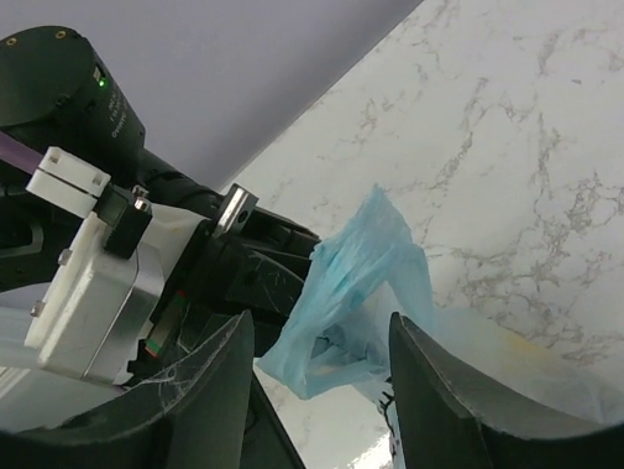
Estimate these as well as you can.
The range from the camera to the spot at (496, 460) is 0.055 m.
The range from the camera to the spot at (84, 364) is 0.154 m.
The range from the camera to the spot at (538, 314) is 0.481 m.
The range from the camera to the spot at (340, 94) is 0.751 m.
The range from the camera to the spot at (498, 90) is 0.617 m.
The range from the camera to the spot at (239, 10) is 0.687 m.
